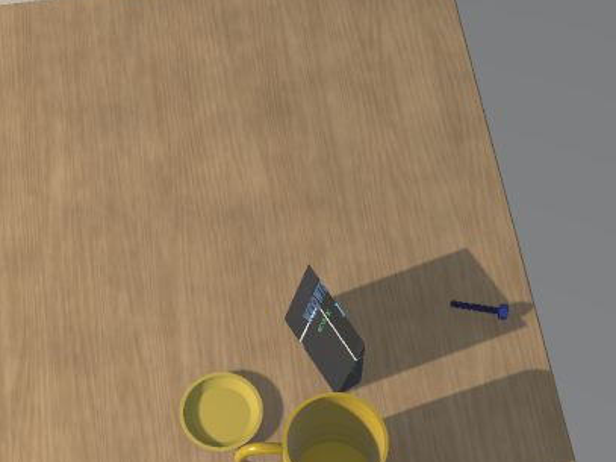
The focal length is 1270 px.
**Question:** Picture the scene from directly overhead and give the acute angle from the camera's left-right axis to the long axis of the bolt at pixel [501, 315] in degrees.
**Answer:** 10

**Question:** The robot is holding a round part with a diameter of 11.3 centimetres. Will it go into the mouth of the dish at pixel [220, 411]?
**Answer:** no

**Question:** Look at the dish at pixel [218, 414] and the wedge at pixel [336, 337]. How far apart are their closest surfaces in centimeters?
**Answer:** 6.3

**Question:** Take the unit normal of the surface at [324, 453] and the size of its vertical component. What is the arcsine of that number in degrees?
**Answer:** 90

